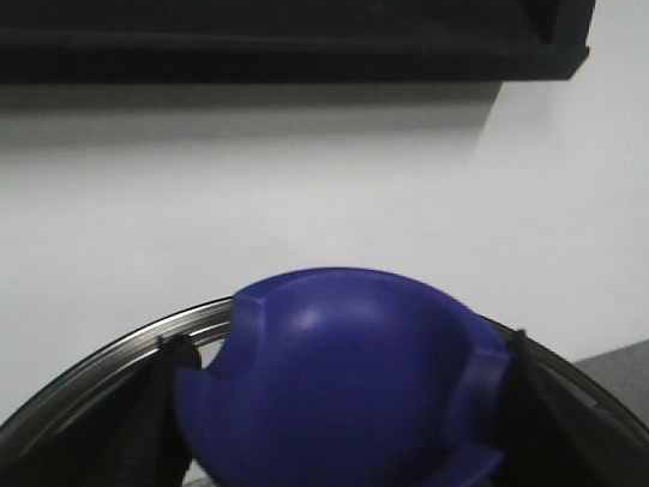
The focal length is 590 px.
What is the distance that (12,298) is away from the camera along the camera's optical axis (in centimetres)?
36.3

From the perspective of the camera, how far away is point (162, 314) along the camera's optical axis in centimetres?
41.2

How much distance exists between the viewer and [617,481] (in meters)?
0.067

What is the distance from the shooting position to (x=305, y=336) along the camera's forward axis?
0.384 feet

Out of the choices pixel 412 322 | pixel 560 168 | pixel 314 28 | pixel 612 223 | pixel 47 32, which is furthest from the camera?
pixel 612 223

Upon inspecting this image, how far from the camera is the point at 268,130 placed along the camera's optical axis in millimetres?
396

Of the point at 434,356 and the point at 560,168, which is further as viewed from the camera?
the point at 560,168

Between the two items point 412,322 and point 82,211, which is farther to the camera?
point 82,211

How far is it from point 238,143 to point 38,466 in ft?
1.096

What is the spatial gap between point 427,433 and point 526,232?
473 millimetres

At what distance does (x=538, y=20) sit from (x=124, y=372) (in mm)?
349

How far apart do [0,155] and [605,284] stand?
560 millimetres

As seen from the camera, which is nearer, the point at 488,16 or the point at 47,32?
the point at 47,32

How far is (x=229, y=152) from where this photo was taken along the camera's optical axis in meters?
0.390

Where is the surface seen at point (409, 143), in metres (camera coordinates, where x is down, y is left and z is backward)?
(-0.078, -0.066, -0.450)

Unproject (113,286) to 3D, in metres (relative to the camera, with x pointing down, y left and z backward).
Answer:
(0.027, 0.136, -0.388)

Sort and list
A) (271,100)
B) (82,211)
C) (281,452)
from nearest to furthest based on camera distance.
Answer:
(281,452) < (82,211) < (271,100)

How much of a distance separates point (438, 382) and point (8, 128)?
30.6 cm

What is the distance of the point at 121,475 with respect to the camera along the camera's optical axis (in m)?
0.072

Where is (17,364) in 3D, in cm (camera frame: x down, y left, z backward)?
(7.4, 19.0, -38.0)

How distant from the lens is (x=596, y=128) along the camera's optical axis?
0.526 m

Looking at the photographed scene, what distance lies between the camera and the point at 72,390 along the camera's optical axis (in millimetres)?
164

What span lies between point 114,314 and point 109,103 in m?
0.138
